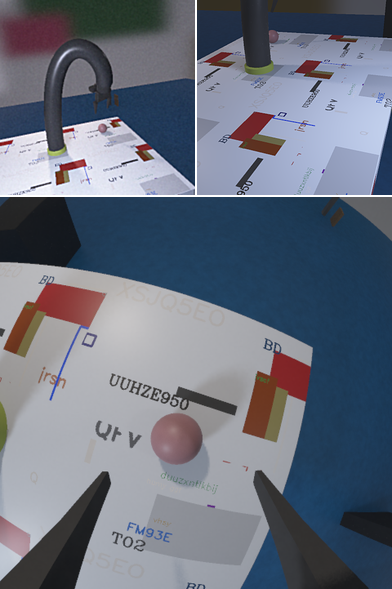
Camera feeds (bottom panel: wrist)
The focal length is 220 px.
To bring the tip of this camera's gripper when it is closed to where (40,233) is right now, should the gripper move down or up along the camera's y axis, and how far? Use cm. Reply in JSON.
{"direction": "up", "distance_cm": 93.8}

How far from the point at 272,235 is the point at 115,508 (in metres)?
2.128

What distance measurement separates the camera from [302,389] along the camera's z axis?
0.876 feet

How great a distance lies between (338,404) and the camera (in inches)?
50.84

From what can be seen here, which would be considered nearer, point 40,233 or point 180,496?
point 180,496

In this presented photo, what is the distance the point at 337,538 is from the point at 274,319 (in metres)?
1.716

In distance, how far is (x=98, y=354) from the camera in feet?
0.761

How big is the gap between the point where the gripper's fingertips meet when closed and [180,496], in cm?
14.2

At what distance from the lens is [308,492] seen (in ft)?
3.803

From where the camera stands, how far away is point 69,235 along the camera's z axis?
98.1cm

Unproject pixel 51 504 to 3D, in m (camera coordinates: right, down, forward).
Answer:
(-0.172, 0.135, 0.194)

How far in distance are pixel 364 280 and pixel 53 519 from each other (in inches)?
112.63

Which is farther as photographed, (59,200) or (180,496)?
(59,200)

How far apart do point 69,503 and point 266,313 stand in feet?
4.652

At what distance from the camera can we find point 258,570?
1.029 metres

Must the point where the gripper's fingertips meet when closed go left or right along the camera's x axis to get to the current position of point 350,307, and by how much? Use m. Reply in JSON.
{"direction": "right", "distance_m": 1.406}

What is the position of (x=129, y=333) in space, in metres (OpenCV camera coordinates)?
(-0.079, -0.072, 0.242)

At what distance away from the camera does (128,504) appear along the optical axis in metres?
0.212

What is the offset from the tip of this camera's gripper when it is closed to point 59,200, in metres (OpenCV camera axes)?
(-0.770, -1.168, 0.605)

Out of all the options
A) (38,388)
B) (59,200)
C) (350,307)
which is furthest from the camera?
(350,307)

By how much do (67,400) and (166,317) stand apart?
15.5 centimetres

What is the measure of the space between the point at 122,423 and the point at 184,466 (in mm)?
84

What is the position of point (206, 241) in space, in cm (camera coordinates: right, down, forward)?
(8.8, -112.9, 133.4)

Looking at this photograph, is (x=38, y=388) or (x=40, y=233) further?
(x=40, y=233)

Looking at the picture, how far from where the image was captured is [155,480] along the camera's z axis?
0.221 metres

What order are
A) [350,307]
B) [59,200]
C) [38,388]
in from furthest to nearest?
1. [350,307]
2. [59,200]
3. [38,388]

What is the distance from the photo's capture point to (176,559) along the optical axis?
20.8 cm
